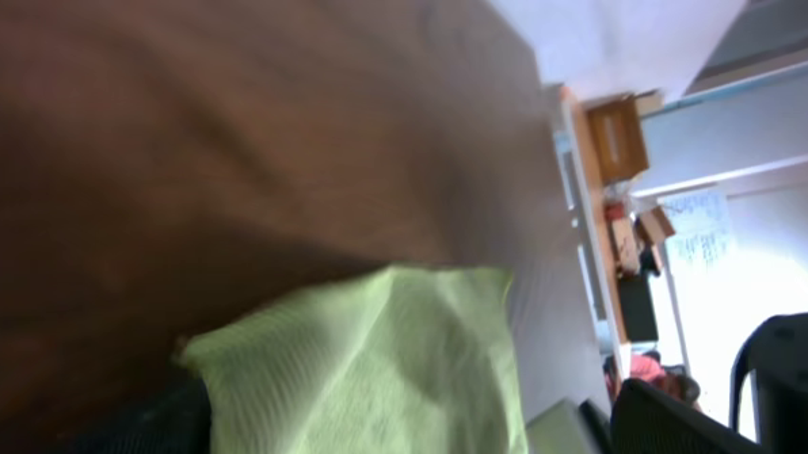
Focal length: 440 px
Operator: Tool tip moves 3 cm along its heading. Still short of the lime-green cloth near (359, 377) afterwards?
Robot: yes
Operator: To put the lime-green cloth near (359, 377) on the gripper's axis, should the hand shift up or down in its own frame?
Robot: Down.
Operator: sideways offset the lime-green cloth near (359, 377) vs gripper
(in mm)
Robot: 19 mm to the left.
